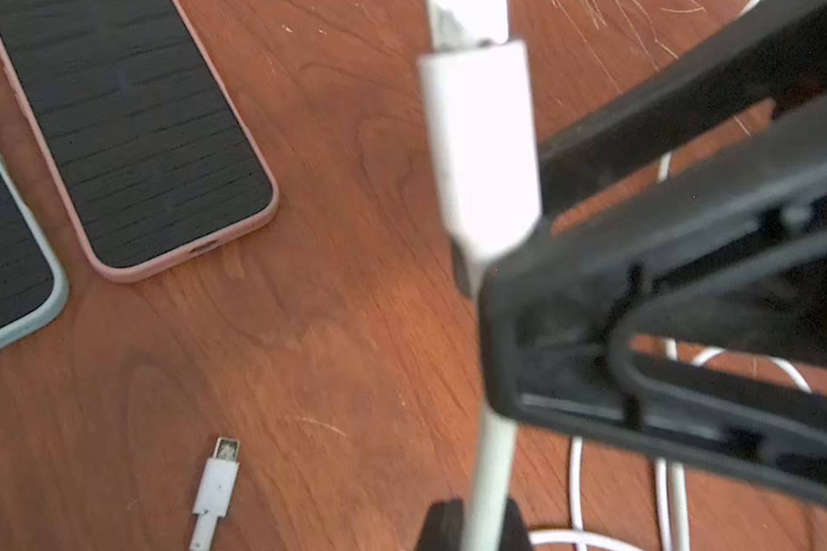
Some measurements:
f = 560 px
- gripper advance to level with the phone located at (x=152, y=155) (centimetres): 15.7
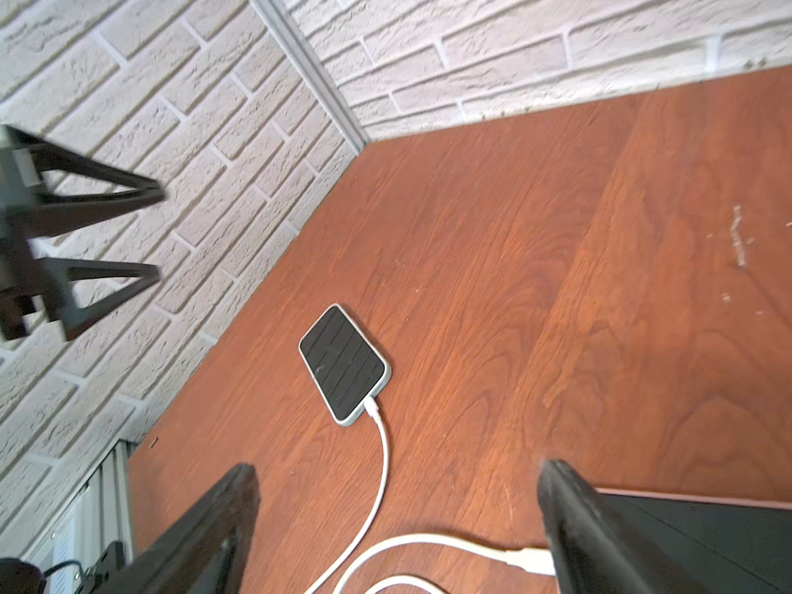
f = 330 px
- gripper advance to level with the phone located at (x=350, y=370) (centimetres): 23.0
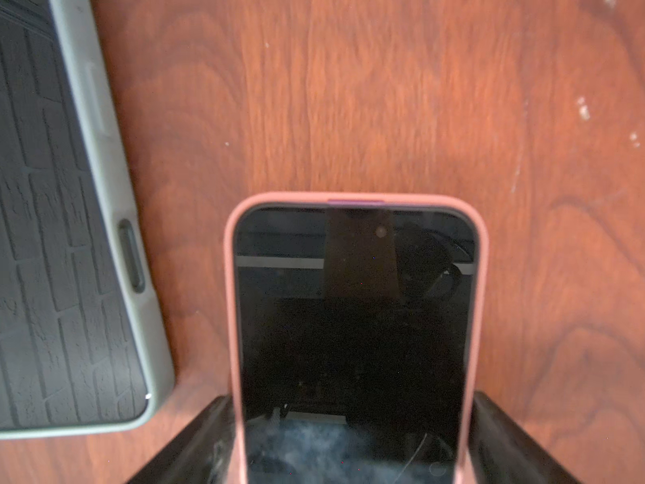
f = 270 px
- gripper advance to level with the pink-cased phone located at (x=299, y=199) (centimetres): 1.0
